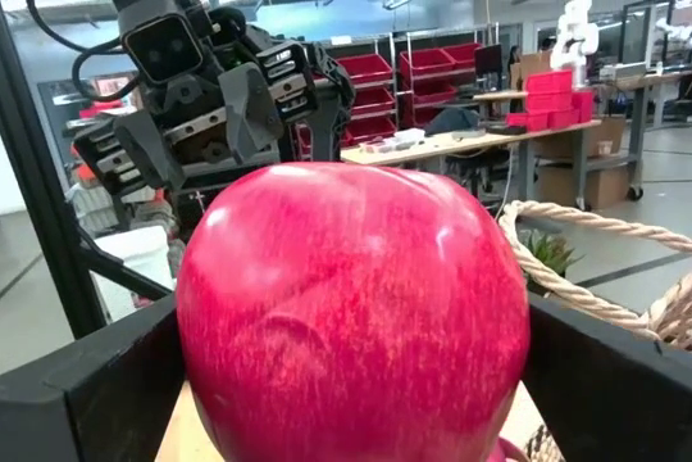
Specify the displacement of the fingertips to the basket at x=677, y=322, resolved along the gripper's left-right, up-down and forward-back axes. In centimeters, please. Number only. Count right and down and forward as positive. (24.5, 10.1, 14.8)
